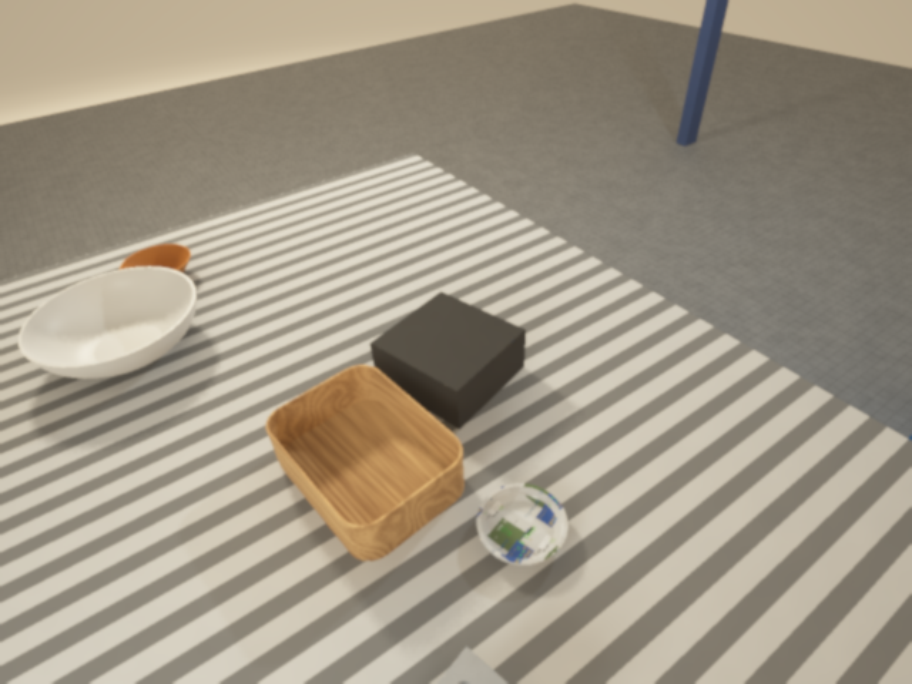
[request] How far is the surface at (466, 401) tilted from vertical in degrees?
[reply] 0
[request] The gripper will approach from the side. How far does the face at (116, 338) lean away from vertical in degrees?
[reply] 89
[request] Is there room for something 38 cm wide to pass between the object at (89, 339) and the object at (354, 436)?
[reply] no
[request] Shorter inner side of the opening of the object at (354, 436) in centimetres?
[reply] 12
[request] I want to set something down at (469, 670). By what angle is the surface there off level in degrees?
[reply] 0
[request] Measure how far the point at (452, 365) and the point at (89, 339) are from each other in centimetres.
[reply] 48
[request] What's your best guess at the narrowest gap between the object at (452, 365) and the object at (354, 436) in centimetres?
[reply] 2
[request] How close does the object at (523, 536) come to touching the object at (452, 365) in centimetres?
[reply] 9
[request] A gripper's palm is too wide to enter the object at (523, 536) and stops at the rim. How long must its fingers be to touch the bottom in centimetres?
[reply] 1
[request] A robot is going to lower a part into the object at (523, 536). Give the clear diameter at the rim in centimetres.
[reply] 7
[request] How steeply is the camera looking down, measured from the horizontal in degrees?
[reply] 41
